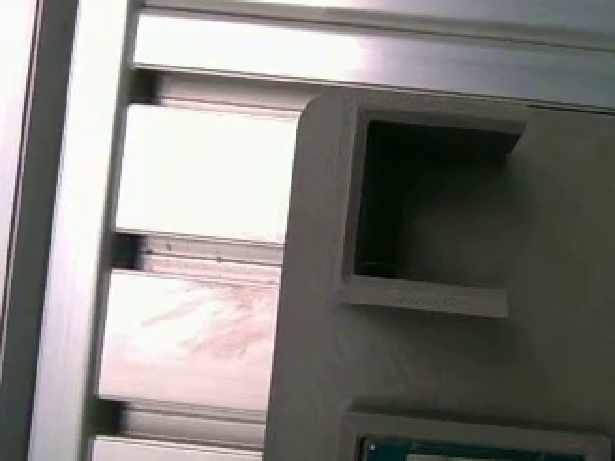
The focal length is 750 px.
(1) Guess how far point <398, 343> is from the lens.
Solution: Looks like 16.8 cm.
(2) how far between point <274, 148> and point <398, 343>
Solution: It's about 5.5 cm.
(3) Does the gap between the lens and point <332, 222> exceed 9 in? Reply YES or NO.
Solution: NO.
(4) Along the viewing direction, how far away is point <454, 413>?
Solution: About 16.5 cm from the camera.
